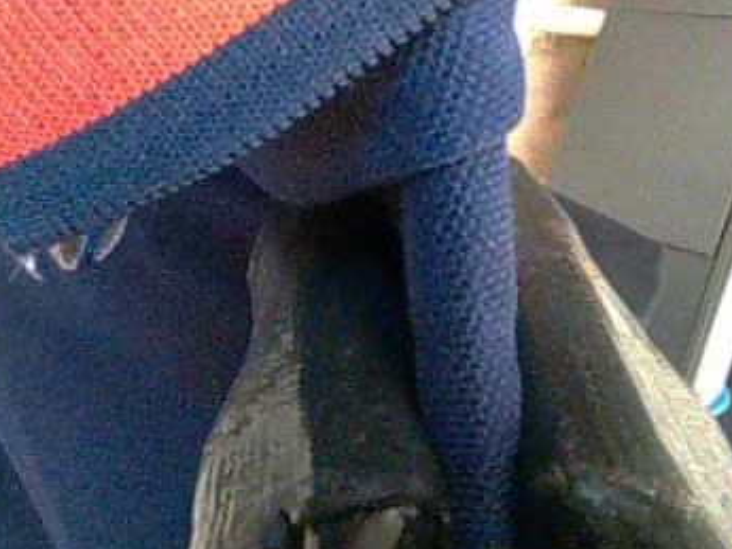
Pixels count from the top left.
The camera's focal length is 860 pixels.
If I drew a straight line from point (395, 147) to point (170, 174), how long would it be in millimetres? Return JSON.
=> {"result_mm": 16}
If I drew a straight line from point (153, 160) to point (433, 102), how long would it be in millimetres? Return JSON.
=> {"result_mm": 20}
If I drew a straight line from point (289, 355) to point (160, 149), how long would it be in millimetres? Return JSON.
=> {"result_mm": 18}
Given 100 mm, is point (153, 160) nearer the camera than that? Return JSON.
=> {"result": true}
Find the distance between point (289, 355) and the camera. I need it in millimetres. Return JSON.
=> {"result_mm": 64}
